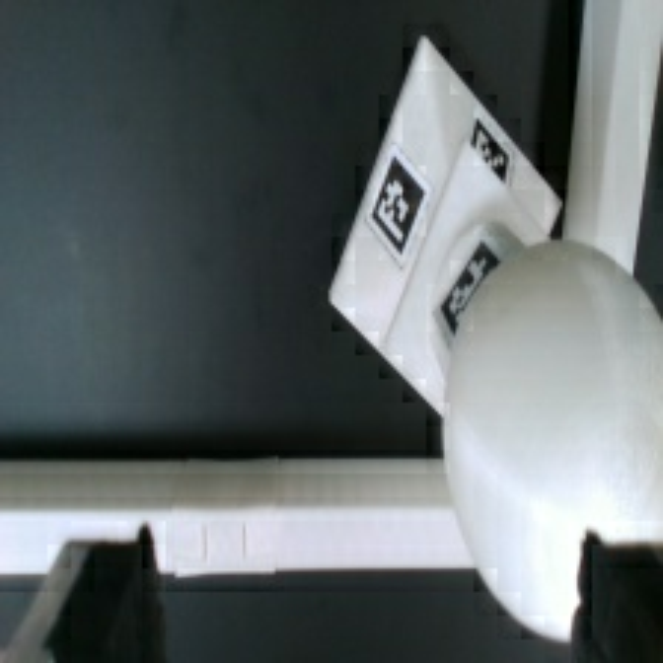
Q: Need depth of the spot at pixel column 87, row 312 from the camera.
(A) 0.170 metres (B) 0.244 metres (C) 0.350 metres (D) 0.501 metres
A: B
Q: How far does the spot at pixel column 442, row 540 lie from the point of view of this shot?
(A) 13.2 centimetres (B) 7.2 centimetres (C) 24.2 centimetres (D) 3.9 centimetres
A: C
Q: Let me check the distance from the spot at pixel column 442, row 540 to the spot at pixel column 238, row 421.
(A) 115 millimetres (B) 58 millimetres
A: A
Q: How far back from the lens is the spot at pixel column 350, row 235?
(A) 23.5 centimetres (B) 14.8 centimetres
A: A
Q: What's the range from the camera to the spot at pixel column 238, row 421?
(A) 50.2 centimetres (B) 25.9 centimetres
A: B
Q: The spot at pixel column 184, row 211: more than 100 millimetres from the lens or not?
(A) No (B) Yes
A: B
